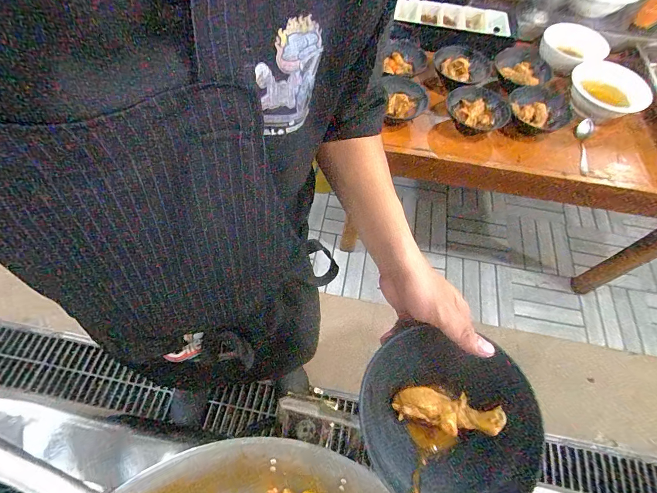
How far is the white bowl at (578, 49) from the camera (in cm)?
114.0
